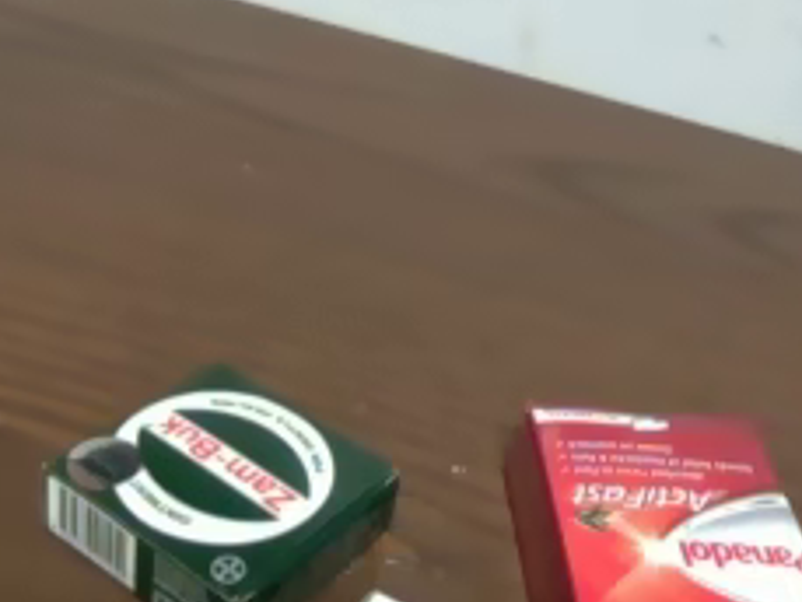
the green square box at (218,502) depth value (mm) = 279
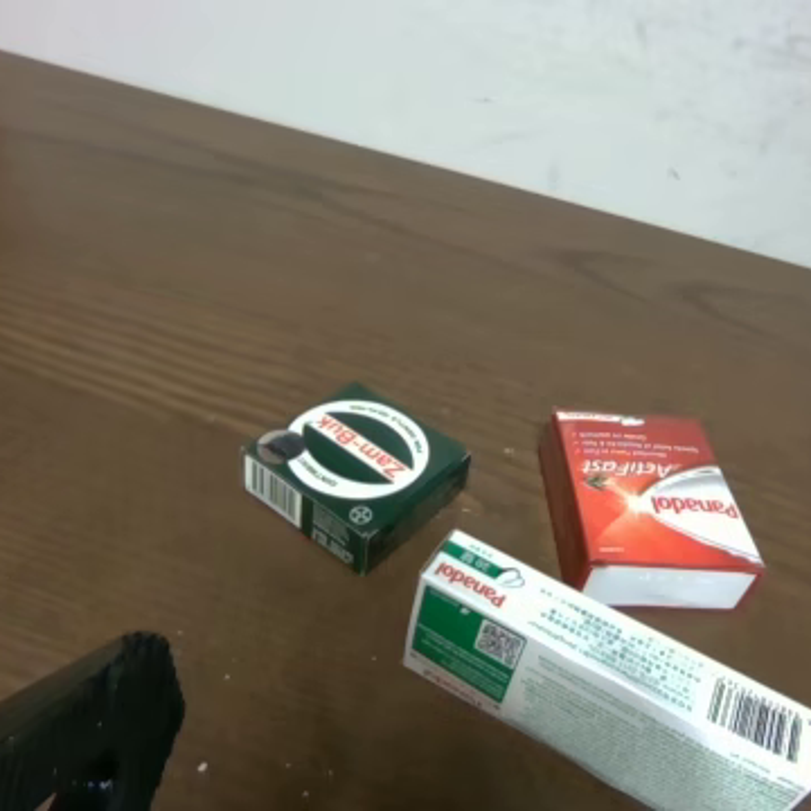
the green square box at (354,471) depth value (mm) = 279
